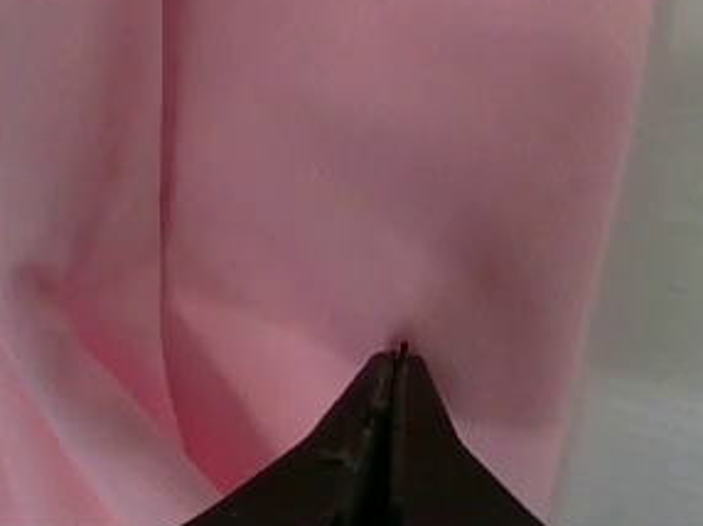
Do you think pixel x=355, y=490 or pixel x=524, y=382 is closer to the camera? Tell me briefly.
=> Pixel x=355, y=490 is the nearer one.
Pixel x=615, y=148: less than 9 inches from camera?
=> Yes.
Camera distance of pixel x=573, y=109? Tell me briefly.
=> It's about 5.1 inches away.
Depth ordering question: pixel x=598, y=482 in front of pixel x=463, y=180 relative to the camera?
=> No.
